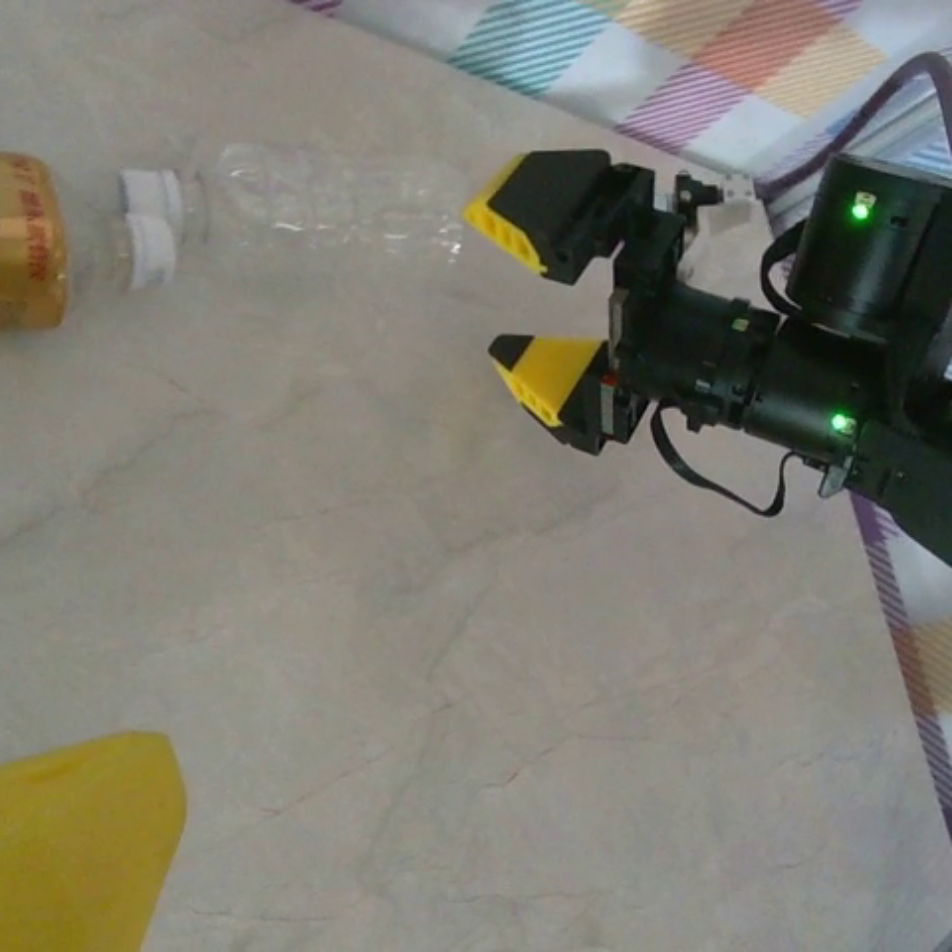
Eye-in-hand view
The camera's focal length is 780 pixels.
Question: Suppose the picture were reflected as in a mirror. Where would the gripper sit relative to the bottle at (268, 209), left or right?
Answer: left

Question: If I rotate the picture 270 degrees clockwise, is the gripper above or below the white cap at (153, 248)?
Answer: above

